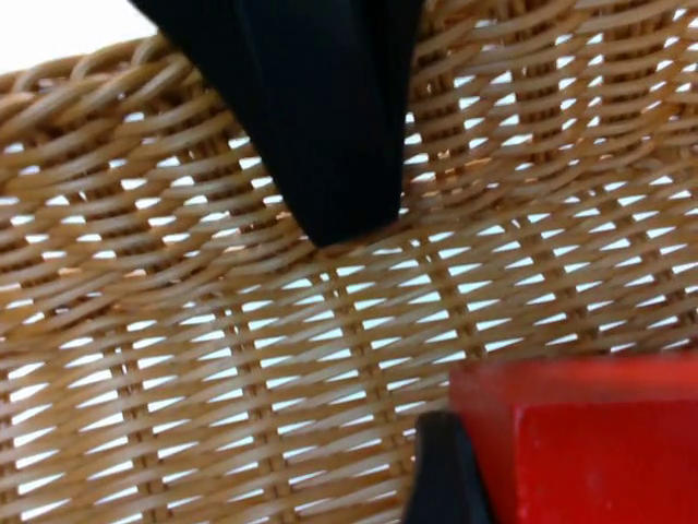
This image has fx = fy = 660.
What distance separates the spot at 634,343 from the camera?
16.1 cm
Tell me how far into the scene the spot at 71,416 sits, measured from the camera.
15.4 cm
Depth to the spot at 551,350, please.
16.0 cm
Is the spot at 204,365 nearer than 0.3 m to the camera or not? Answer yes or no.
yes
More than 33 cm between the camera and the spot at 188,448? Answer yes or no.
no
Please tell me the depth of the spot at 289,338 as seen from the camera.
15.7 cm
